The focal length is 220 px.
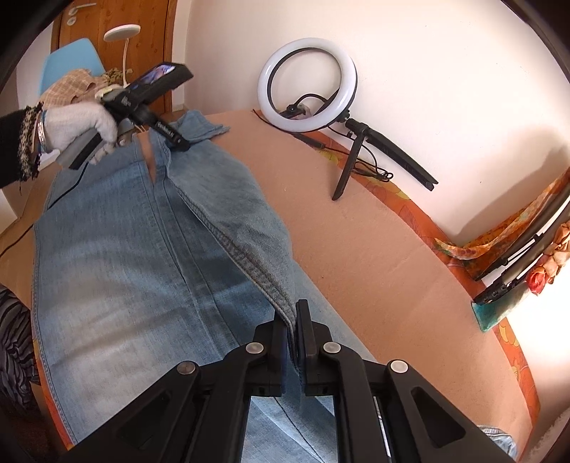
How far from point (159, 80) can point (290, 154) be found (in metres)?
0.267

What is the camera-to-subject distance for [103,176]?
26.7cm

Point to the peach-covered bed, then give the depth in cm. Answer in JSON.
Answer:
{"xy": [374, 256], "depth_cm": 26.9}

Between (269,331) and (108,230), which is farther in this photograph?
(108,230)

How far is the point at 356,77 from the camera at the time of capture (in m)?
0.329

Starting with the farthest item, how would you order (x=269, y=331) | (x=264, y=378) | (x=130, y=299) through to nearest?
(x=130, y=299) > (x=269, y=331) > (x=264, y=378)

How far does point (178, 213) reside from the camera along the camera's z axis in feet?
0.797

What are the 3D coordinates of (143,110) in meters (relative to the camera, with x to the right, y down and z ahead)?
(-0.189, -0.179, 0.203)

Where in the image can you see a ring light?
(307, 82)

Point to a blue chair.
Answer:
[67,60]

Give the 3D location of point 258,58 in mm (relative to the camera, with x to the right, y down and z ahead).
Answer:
(-91, -613, 524)

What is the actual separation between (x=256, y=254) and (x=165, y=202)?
0.194m

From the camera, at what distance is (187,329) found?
0.172 metres

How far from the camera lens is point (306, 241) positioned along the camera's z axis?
27.0cm

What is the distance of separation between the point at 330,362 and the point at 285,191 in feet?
0.915

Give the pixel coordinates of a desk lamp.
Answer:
(122,34)

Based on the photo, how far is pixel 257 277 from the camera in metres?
0.118

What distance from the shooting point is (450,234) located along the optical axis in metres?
0.334

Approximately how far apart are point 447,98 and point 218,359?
48.6cm

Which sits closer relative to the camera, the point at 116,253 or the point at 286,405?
the point at 286,405

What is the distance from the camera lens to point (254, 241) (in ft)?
0.459

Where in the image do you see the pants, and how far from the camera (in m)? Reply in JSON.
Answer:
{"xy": [118, 256], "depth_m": 0.196}
